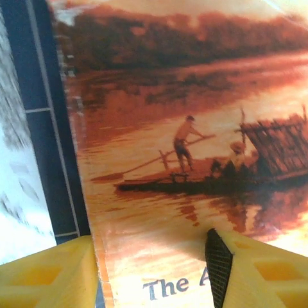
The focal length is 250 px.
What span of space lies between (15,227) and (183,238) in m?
0.069

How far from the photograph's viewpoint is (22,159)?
0.312 ft

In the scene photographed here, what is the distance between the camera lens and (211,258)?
0.287ft

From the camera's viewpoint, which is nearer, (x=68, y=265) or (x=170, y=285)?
(x=68, y=265)

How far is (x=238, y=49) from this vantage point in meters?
0.075

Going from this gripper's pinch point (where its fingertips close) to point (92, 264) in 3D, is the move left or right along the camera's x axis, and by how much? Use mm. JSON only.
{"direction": "left", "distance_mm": 21}

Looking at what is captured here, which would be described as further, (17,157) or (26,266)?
(17,157)

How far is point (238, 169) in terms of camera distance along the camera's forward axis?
0.084 meters

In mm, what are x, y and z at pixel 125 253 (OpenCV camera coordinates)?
(-10, 33, 84)

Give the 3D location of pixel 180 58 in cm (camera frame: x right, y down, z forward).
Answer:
(0.8, -2.8, 7.2)

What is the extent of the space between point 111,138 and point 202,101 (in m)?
0.030

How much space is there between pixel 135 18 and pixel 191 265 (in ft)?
0.273

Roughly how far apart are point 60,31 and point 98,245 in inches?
2.50

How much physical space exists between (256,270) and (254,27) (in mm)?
69

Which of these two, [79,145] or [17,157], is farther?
[17,157]

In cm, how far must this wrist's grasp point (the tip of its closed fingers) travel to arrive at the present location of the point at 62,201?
4.2

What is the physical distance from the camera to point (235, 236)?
85 millimetres

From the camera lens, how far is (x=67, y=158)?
0.322 ft

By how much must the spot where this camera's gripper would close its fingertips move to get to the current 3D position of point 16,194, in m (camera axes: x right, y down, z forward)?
(-0.055, -0.018, 0.004)

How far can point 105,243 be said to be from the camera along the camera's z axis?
81 mm

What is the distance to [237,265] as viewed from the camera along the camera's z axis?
67mm

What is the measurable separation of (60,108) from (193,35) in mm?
54

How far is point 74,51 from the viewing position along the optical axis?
0.064 m

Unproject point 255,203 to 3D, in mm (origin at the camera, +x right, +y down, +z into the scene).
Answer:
(36, 18, 89)
